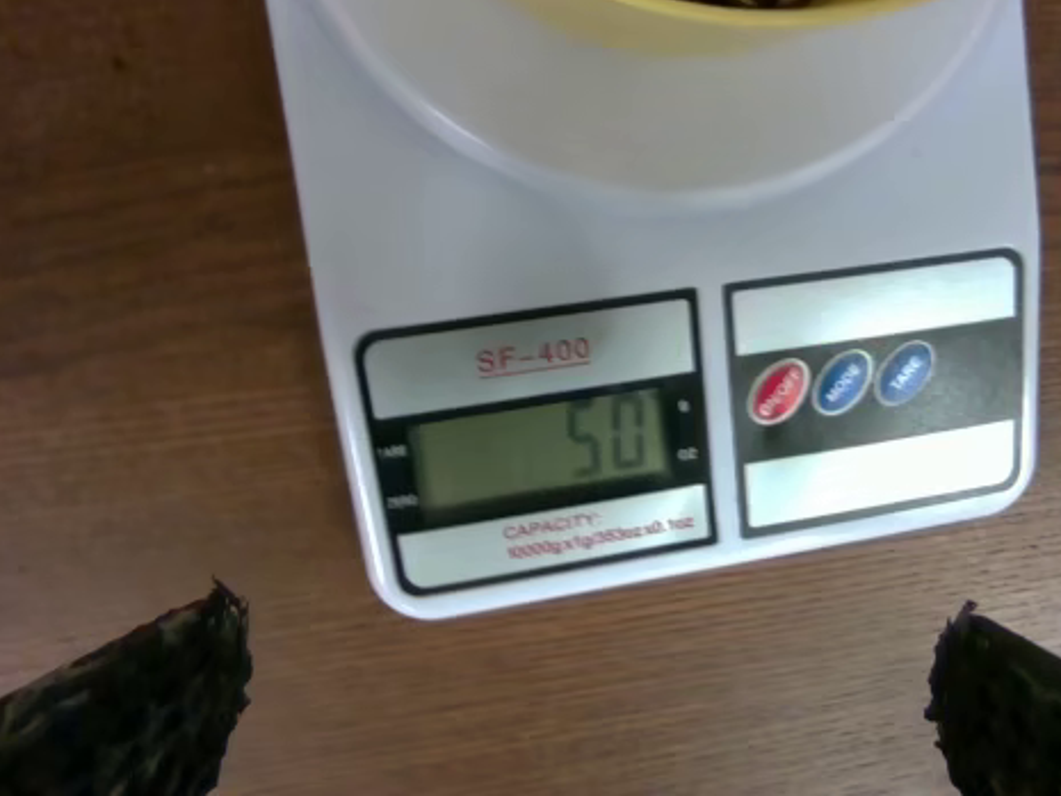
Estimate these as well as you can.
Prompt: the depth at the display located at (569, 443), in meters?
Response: 0.154

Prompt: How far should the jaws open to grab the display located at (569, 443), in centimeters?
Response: 1.7

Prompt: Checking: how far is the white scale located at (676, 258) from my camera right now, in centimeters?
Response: 14.9

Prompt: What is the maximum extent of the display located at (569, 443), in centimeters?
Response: 5.1

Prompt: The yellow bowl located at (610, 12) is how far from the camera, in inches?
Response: 3.6

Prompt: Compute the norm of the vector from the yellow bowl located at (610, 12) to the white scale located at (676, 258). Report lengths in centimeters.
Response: 6.3

